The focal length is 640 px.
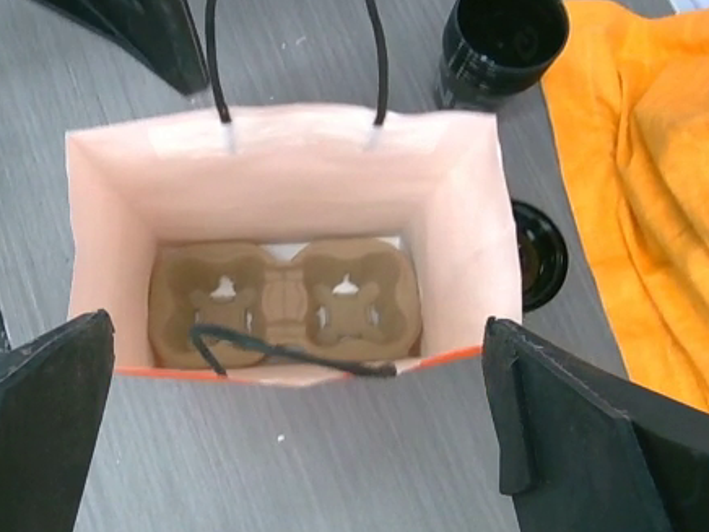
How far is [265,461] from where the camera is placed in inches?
20.75

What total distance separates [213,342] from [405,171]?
8.86 inches

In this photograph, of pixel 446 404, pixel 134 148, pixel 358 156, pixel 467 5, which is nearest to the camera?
pixel 134 148

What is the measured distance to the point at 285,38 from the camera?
604 millimetres

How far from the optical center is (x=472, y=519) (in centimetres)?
53.7

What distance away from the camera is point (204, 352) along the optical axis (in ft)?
1.589

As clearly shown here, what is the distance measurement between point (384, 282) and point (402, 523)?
7.82 inches

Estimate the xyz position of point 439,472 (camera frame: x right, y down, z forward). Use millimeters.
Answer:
(71, 173, 542)

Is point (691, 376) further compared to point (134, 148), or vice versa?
point (691, 376)

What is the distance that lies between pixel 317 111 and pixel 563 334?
1.174ft

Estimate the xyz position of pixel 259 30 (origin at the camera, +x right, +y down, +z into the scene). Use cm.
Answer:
(-9.2, -22.7, 60.3)

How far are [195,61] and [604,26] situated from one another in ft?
1.739

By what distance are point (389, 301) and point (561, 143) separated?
23.3 centimetres

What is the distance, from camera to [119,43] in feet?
0.682

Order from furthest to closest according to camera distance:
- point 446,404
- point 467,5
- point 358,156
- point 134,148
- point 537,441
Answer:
1. point 446,404
2. point 467,5
3. point 358,156
4. point 134,148
5. point 537,441

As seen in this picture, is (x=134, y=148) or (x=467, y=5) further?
(x=467, y=5)

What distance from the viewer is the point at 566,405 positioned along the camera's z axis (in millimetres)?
104

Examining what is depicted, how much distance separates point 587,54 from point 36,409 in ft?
2.019

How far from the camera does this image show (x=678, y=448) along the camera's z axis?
76mm

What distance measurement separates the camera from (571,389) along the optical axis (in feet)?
0.334

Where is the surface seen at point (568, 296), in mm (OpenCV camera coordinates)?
(190, 28, 584)

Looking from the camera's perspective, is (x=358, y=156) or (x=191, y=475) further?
(x=191, y=475)

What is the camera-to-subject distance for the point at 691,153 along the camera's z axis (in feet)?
1.586
